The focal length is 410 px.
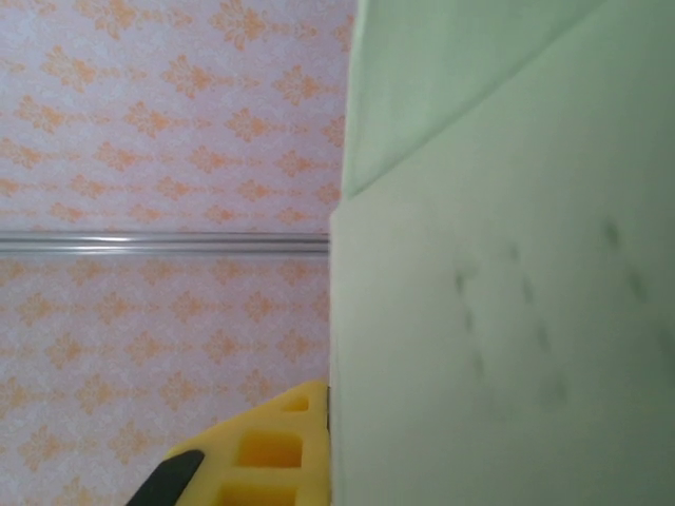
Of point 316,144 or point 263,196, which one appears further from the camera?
point 263,196

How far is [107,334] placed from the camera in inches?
26.74

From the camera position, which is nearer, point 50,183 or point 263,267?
point 50,183

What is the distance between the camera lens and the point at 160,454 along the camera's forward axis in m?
0.608

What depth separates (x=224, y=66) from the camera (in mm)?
456

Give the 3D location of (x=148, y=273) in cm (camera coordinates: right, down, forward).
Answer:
(-34.8, 4.3, 73.9)

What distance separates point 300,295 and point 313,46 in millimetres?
444

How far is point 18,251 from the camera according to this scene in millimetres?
710

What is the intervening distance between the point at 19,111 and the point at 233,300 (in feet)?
1.335

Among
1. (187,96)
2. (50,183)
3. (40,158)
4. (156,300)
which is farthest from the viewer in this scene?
(156,300)

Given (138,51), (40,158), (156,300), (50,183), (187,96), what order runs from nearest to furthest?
(138,51) → (187,96) → (40,158) → (50,183) → (156,300)

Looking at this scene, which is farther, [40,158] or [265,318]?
[265,318]

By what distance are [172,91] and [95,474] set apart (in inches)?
21.37

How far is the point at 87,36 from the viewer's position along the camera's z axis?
1.357 feet

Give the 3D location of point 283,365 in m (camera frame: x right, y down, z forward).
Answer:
(-0.099, 0.196, 0.697)

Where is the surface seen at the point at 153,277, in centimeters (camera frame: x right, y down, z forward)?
(-33.8, 5.1, 73.6)

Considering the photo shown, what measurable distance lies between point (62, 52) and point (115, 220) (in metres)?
0.339

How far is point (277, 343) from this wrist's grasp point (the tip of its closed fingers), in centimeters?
64.3

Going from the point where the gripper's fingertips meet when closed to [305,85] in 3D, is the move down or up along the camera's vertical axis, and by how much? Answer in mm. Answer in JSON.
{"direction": "up", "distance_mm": 228}

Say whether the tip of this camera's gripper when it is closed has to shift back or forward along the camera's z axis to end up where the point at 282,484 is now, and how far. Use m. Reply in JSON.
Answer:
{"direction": "back", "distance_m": 0.036}

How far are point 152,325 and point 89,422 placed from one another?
0.166 metres

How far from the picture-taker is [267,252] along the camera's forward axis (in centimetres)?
77.6

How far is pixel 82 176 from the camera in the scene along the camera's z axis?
0.603 m

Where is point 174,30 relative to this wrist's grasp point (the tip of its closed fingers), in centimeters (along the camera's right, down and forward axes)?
(-17.0, -25.8, 32.1)

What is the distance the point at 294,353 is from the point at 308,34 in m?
0.495

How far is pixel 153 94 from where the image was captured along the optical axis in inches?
18.99

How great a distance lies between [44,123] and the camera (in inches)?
20.04
